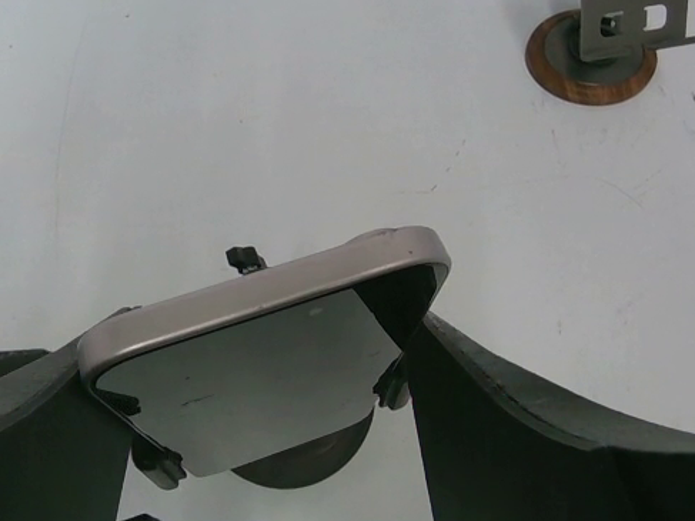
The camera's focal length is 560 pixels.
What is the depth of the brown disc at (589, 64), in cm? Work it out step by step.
Actual size ≈ 9.1 cm
Endpoints: (533, 35), (640, 92)
Size in the image = sqrt((640 - 533)^2 + (92 - 35)^2) = 121 px
Distance = focal length * actual size / size in the image = 560 * 9.1 / 121 = 42.1 cm
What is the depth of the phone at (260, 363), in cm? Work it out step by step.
Actual size ≈ 7.0 cm
Endpoints: (114, 412), (427, 309)
Size in the image = sqrt((427 - 114)^2 + (412 - 309)^2) = 330 px
Distance = focal length * actual size / size in the image = 560 * 7.0 / 330 = 11.9 cm
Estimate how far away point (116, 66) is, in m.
0.496
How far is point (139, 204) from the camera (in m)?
0.433
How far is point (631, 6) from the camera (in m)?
0.366
